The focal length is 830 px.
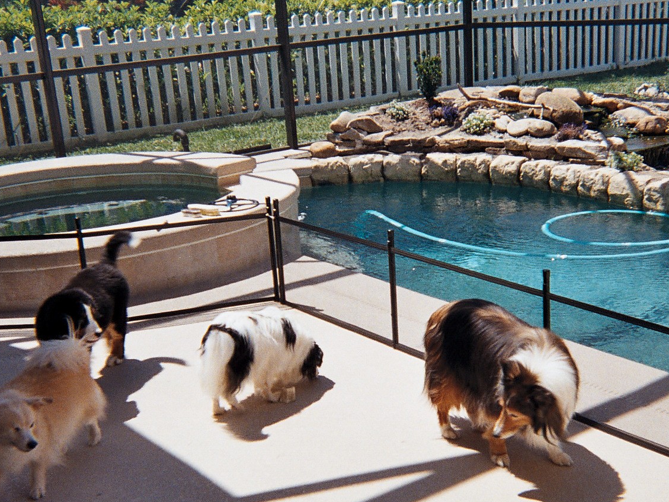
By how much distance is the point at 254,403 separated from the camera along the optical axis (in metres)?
4.82

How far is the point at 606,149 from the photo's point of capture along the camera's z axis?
9.89 m

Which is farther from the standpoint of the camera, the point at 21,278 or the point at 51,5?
the point at 51,5

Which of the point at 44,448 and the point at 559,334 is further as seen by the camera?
the point at 559,334

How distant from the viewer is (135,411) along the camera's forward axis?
4.76 meters

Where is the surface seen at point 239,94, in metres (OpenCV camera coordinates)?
(-1.56, -2.60, 14.09)

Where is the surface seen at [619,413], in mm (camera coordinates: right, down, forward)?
(1506, 860, 4243)

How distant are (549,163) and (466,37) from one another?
4313mm

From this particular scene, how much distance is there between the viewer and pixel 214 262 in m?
6.89

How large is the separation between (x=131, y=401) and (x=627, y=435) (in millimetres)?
2782

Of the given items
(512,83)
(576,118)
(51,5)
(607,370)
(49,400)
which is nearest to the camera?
(49,400)

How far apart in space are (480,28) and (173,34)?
5.15 metres

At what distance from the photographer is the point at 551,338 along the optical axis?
12.3ft

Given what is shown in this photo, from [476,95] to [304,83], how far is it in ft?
12.6

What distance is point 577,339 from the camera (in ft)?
18.7

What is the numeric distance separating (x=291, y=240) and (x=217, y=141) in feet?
18.9

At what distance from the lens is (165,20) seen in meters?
16.9

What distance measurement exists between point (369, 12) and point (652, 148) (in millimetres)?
7520

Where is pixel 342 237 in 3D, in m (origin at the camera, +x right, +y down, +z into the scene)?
(0.06, -0.09, 5.74)

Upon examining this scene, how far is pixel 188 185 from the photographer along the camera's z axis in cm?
904

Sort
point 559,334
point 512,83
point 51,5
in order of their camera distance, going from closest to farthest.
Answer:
1. point 559,334
2. point 512,83
3. point 51,5

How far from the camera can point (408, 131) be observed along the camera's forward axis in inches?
457

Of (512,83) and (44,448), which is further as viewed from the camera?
(512,83)
